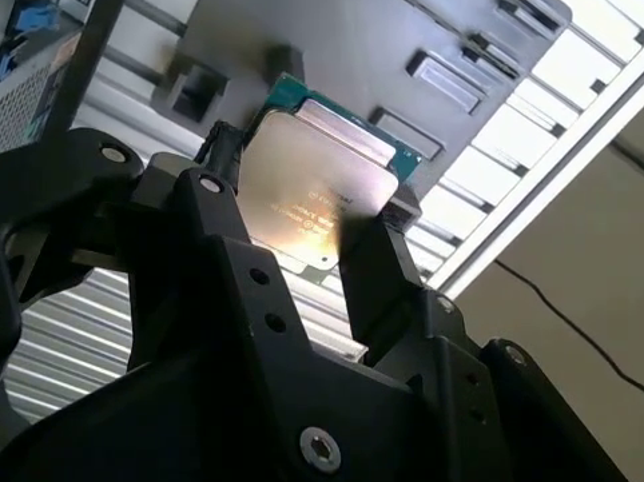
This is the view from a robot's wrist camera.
From where this photo was taken, how far away is pixel (504, 200) (cm)? Answer in a sentence. -> It's about 44.2 centimetres away.
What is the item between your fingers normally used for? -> It is normally fitted in a computer to carry out its calculations and run programs.
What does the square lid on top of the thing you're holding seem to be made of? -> It seems to be made of shiny silvery metal.
Tell me the distance from the viewpoint to the cpu near (319, 192). I need it in cm. Tell me briefly. -> Roughly 14.1 centimetres from the viewpoint.
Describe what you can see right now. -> My black gripper is holding a computer processor with a silver top and a green edge, above a grey plastic surface and some ribbed or slatted pale surfaces, with a thin dark cable off to the right.
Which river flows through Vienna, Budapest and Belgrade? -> The Danube
Estimate depth: pixel (126, 310). I need it in cm. Tell me briefly. -> 48.0 centimetres or so.
